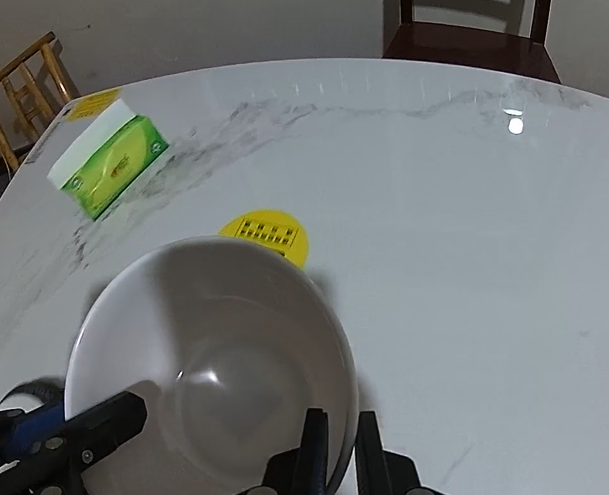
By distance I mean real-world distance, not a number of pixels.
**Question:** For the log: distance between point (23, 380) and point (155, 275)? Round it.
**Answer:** approx. 36 cm

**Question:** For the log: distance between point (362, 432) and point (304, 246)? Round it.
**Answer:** approx. 25 cm

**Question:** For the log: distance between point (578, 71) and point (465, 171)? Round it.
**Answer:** approx. 89 cm

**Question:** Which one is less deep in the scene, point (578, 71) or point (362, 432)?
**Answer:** point (362, 432)

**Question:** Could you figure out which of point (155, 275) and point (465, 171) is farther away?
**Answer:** point (465, 171)

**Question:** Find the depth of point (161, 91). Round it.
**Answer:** approx. 58 cm

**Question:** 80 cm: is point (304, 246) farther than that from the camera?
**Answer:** no

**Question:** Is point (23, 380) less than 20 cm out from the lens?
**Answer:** no

